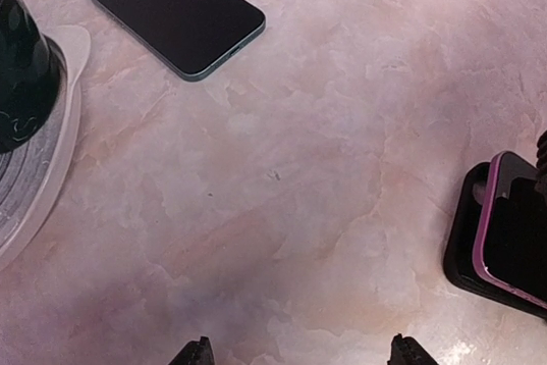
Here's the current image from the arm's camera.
If the camera were pointing due north, would the black mug be east or west of the phone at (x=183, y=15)? Answer: West.
Which side of the phone would I tap, left or right as seen in the image, to move it farther from the black mug? Answer: Left.
